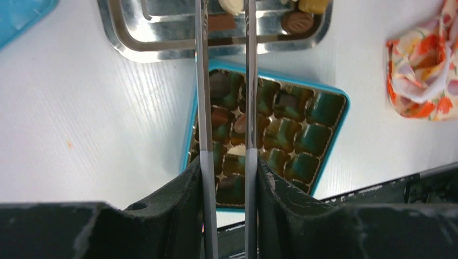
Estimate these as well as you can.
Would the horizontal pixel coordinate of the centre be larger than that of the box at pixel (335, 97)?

No.

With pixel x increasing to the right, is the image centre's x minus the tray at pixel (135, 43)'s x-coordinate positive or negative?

Positive.

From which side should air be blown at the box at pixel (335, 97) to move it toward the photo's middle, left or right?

Right.

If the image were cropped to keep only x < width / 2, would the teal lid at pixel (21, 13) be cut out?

No.

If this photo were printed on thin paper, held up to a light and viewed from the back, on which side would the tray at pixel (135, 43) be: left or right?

Right.

